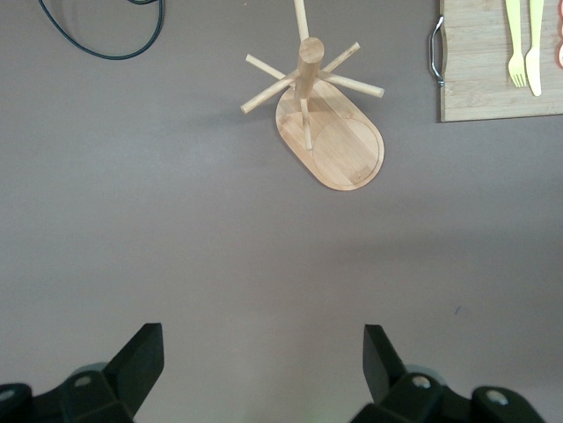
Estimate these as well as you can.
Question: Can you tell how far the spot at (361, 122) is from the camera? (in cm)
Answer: 60.5

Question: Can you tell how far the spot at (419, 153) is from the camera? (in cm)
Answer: 62.0

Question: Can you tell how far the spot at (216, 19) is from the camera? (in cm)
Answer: 59.4

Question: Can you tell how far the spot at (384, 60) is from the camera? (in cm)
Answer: 59.9

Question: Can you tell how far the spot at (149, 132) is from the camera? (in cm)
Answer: 62.1

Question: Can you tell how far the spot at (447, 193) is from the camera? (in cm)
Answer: 62.9

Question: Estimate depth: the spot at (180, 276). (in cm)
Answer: 65.4

